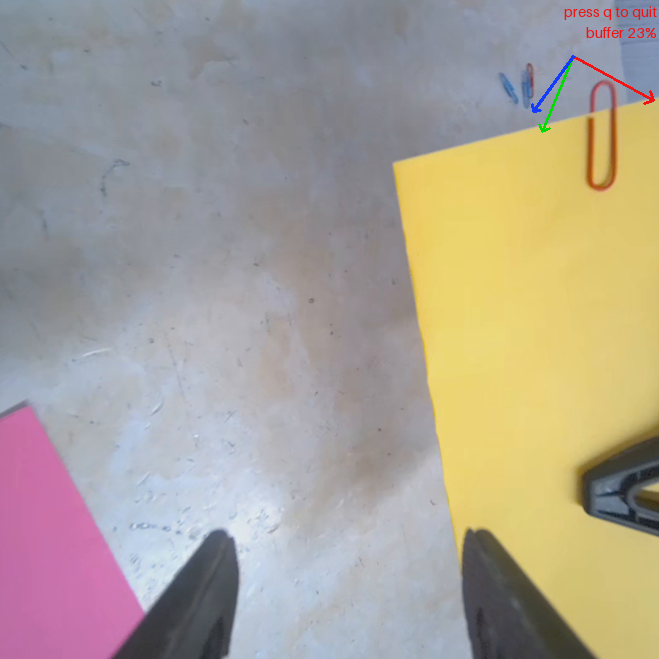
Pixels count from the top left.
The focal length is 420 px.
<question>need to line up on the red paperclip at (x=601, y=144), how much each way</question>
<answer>Right by 72 mm; up by 73 mm.</answer>
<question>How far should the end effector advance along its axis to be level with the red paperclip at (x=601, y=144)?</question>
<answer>About 60 mm.</answer>
